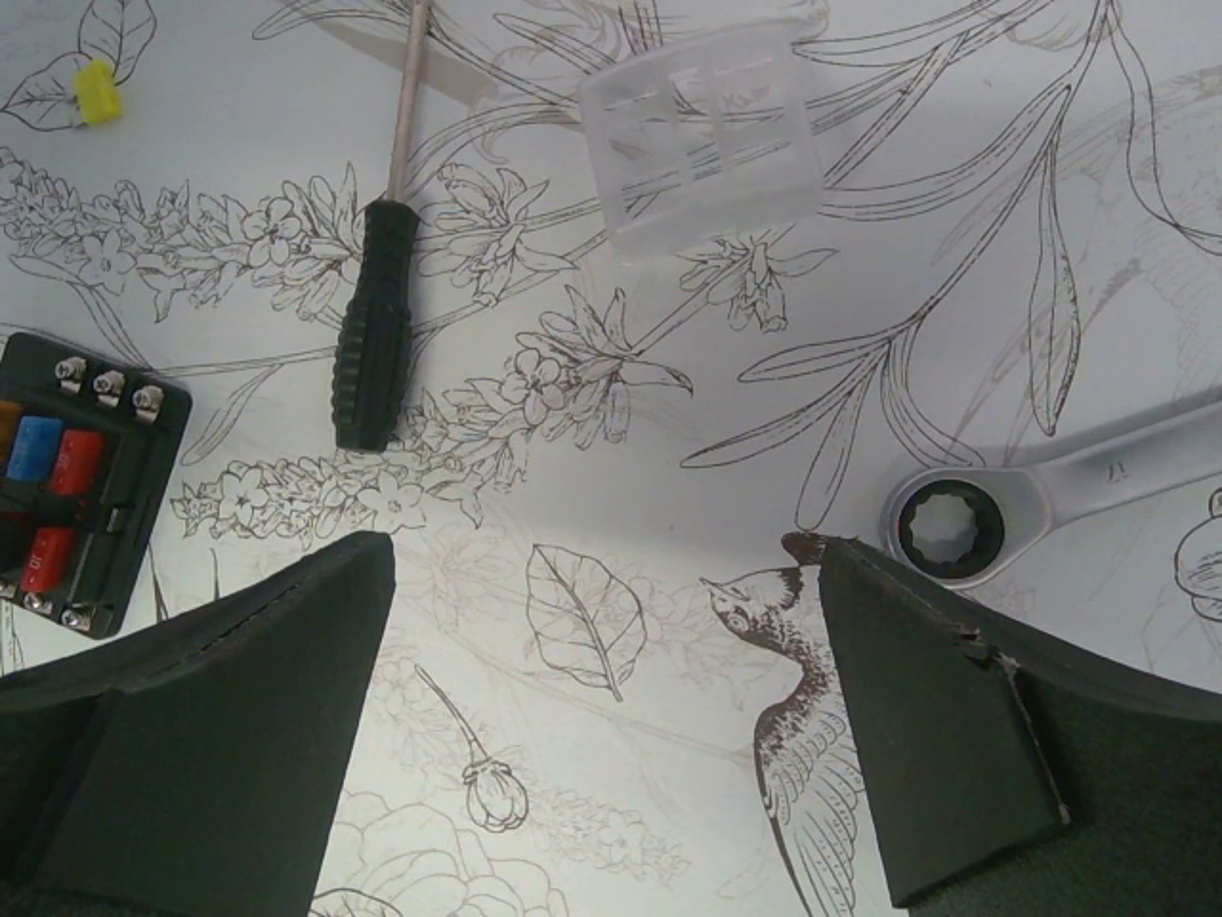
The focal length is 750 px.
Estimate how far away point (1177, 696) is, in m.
0.08
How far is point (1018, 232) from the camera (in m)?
0.20
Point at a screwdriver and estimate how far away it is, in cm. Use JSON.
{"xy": [375, 333], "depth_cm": 21.5}
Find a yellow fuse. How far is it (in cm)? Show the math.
Location: (100, 100)
Opposite edges: (89, 63), (105, 120)
Apparent span = √((105 - 89)² + (120 - 63)²) = 59 px
Physical span ≈ 2.1 cm
Distance = focal length × physical span / apparent span = 750 × 2.1 / 59 = 26.7 cm
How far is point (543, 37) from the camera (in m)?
0.23
